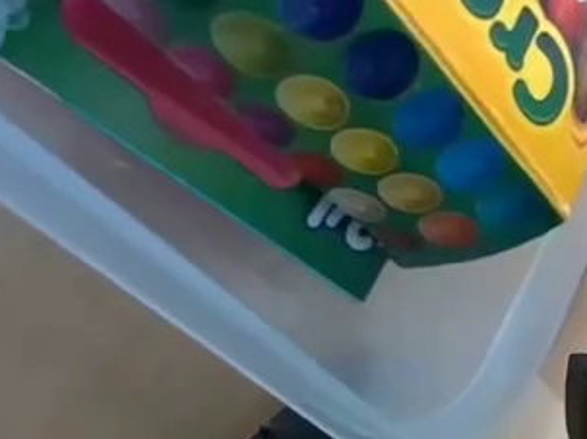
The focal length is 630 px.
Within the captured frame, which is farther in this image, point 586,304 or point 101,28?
point 586,304

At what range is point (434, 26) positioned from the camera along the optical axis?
74 millimetres

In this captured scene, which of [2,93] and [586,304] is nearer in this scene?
[2,93]

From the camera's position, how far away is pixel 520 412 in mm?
137

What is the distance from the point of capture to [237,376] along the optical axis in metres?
0.103

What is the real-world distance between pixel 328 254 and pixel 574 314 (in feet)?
0.260

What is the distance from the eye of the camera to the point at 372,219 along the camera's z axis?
0.101 meters

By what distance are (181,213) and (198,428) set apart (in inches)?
1.31

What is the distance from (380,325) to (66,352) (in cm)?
5.0

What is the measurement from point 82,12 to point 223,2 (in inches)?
0.78

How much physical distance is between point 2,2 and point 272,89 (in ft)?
0.106

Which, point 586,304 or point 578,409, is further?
point 586,304

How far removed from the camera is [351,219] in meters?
0.104

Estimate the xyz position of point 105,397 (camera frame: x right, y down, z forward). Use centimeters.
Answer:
(-2.6, 2.5, 9.4)

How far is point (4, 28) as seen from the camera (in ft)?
0.282

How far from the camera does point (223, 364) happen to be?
102mm

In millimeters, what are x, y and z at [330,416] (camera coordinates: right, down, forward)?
(5, 25, 77)

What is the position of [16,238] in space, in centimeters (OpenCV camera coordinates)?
(-3.5, 0.3, 9.0)

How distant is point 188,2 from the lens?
8.1 centimetres

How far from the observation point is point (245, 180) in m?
0.097
